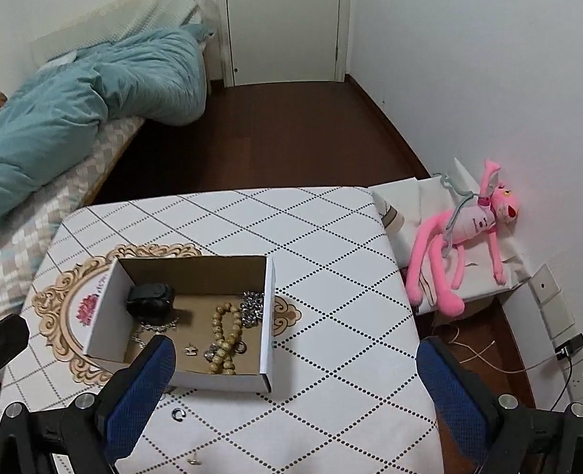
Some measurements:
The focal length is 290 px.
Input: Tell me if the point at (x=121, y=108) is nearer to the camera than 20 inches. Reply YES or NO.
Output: NO
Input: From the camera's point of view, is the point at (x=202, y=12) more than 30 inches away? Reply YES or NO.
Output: YES
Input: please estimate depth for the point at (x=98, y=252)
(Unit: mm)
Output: Approximately 390 millimetres
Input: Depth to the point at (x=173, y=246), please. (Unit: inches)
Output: Approximately 15.6 inches
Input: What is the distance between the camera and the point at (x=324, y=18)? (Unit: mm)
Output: Approximately 1708 millimetres
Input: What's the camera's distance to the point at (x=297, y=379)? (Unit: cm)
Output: Approximately 27.4 centimetres
